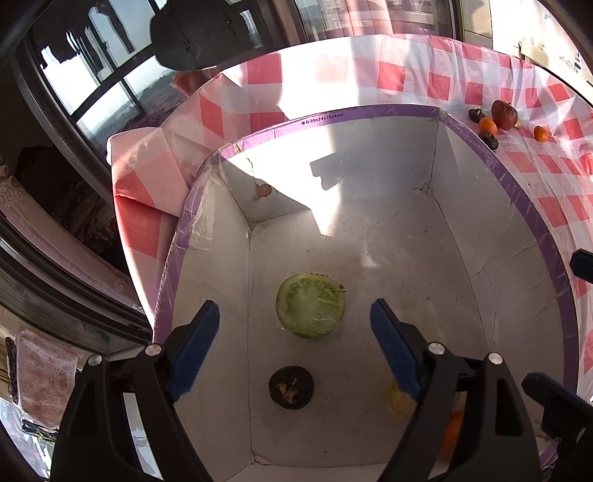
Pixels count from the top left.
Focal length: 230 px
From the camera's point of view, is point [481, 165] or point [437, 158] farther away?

point [437, 158]

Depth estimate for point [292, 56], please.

approx. 28 cm

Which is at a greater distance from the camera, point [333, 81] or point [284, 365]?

point [333, 81]

